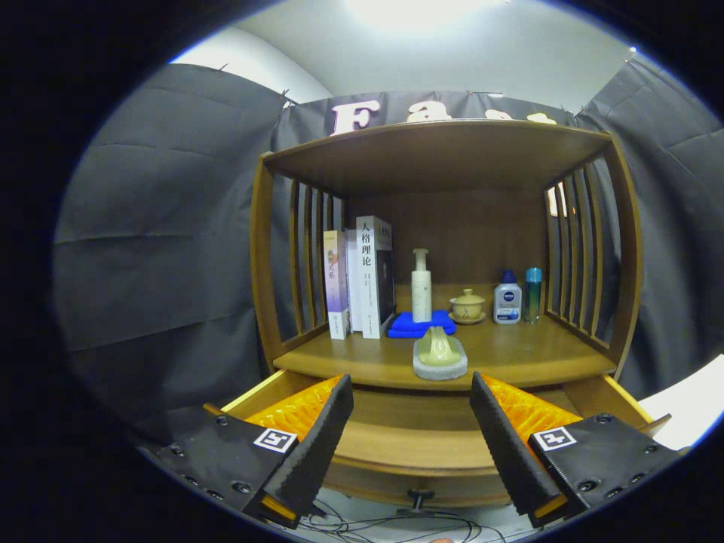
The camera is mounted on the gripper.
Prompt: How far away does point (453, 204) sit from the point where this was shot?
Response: About 57.2 centimetres.

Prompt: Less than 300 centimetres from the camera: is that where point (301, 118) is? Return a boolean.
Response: True

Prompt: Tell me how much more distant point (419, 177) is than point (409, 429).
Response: About 17.3 centimetres.

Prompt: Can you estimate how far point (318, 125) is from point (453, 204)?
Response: About 89.7 centimetres.

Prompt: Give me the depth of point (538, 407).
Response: About 7.4 centimetres.

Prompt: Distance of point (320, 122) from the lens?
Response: About 100.7 centimetres.

